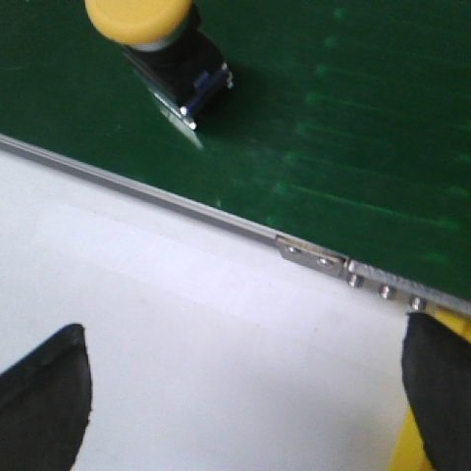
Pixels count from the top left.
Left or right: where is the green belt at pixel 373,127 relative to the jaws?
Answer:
right
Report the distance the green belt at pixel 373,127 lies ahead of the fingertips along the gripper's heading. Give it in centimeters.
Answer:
12.5 centimeters
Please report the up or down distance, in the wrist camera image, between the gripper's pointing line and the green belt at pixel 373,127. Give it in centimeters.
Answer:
up by 3.5 centimeters
